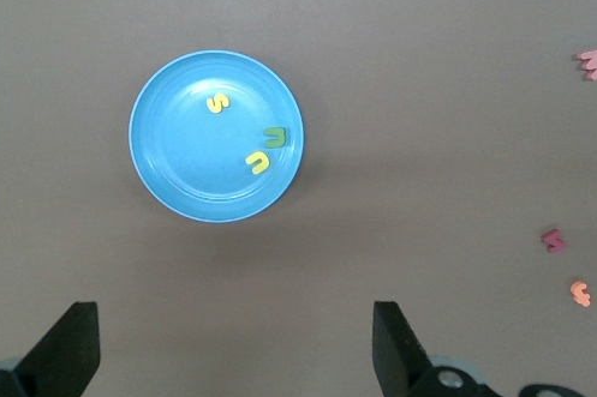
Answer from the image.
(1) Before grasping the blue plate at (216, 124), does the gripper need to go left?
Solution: yep
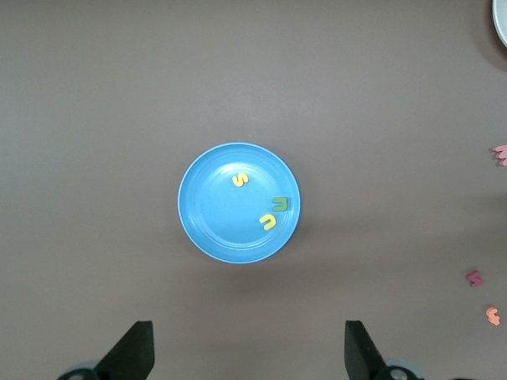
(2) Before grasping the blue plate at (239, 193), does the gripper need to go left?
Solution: yep
